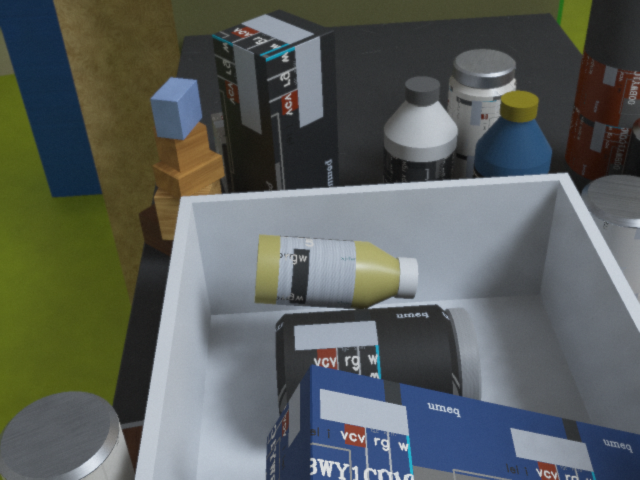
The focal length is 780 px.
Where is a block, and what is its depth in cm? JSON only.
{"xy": [188, 177], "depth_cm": 66.4}
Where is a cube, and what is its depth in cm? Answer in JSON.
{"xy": [184, 149], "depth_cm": 65.4}
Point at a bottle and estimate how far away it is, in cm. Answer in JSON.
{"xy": [330, 273], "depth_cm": 54.3}
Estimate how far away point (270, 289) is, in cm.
54.3
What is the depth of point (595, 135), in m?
0.72
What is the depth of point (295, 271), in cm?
54.1
